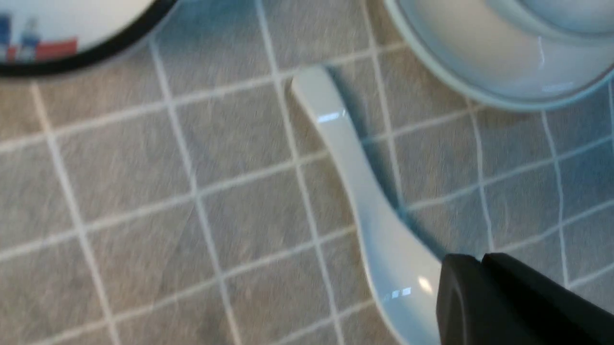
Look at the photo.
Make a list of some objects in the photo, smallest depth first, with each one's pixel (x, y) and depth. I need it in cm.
white bowl with black rim: [38, 38], 13.9 cm
white bowl: [537, 18], 17.9 cm
white plate: [481, 54], 20.9 cm
white spoon: [403, 275], 21.5 cm

